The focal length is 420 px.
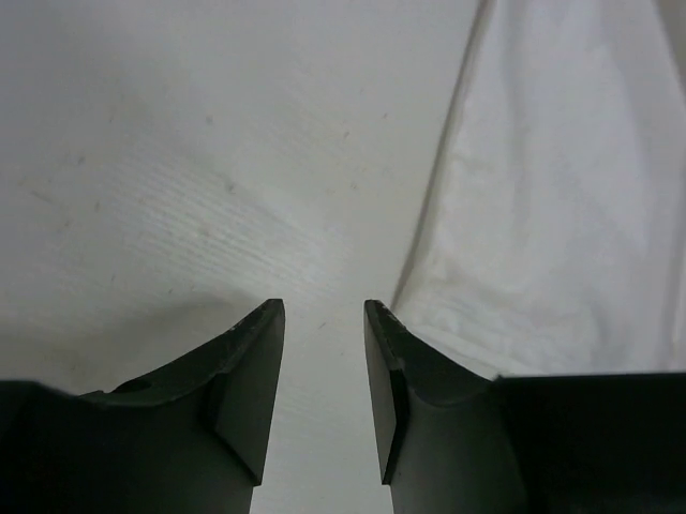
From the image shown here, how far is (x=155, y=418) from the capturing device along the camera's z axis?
4.9 centimetres

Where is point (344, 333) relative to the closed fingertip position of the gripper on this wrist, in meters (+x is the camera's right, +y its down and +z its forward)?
(0.009, 0.017, 0.048)

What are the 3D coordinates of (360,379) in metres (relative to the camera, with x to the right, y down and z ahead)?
(0.013, 0.058, 0.206)

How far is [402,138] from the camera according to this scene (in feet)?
0.703

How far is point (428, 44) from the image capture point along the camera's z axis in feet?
0.729

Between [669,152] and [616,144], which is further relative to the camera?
[669,152]

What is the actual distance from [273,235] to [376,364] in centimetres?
8.2

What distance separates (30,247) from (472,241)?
22.0cm

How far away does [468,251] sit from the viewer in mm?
254

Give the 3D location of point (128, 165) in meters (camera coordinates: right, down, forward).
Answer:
(-0.068, -0.032, 0.137)

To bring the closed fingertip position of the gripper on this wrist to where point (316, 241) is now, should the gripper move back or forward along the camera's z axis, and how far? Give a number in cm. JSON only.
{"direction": "forward", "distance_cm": 3.6}

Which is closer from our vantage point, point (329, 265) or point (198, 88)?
point (198, 88)

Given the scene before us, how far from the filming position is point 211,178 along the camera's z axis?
155 mm

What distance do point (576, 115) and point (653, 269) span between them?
0.258 m

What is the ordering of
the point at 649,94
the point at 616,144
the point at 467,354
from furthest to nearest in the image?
the point at 649,94 → the point at 616,144 → the point at 467,354

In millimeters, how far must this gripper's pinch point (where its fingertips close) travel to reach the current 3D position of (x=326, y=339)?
46

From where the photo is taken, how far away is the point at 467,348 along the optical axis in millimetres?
260

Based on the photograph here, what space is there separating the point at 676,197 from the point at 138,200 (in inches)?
24.57

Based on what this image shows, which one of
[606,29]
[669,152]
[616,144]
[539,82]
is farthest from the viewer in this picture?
[669,152]

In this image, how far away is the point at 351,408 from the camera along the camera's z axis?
0.667 feet

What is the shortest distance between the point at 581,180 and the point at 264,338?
1.095 feet

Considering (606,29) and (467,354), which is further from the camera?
(606,29)

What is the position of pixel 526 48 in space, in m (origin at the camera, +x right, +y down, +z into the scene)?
(0.131, -0.147, 0.283)

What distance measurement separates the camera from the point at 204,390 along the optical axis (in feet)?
0.233

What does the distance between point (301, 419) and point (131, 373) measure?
7.7 centimetres

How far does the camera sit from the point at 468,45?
0.243 m

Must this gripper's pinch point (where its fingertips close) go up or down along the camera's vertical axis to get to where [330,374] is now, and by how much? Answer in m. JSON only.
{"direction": "down", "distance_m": 0.035}
